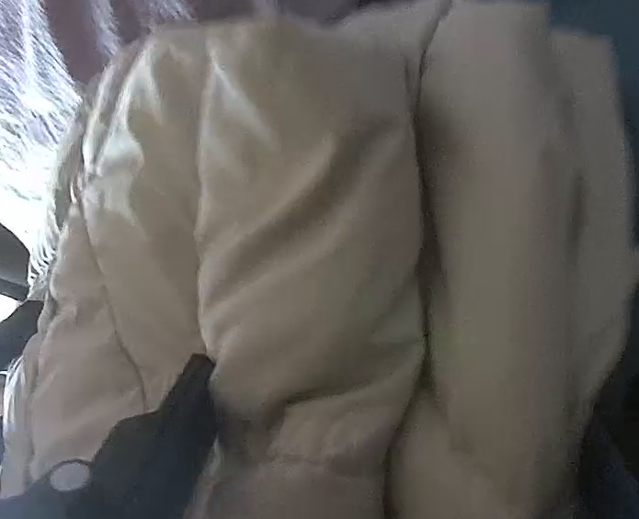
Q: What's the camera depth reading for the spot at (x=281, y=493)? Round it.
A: about 10 cm
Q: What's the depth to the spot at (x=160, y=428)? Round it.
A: about 10 cm
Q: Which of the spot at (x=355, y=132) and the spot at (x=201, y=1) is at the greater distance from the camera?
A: the spot at (x=201, y=1)
